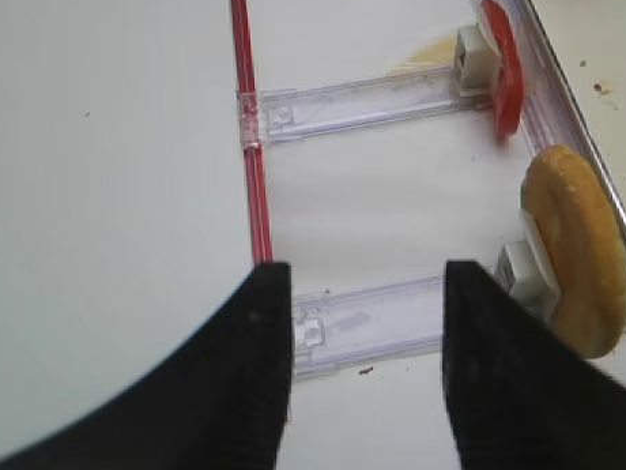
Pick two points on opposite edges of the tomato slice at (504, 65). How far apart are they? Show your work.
True size ≈ 7.8 cm
Opposite edges: (498, 4), (512, 134)
Size in pixels = sqrt((512 - 498)^2 + (134 - 4)^2) = 131 px
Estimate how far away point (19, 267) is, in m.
0.362
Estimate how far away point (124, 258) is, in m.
0.361
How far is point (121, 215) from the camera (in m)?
0.376
